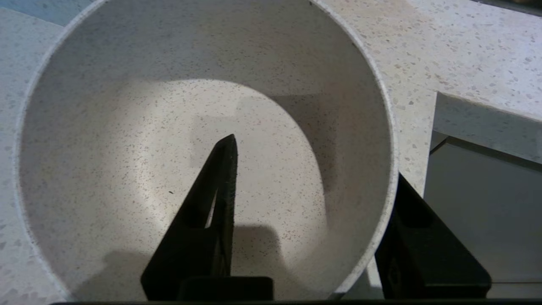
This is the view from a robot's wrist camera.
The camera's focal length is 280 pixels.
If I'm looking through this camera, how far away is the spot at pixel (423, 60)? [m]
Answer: 0.189 m
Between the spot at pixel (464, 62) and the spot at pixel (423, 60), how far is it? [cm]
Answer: 2.9 cm
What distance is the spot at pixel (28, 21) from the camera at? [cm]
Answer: 19.7 cm
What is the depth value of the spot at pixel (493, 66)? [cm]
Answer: 18.7 cm
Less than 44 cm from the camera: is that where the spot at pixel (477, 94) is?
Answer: yes
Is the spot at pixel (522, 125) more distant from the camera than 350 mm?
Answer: no
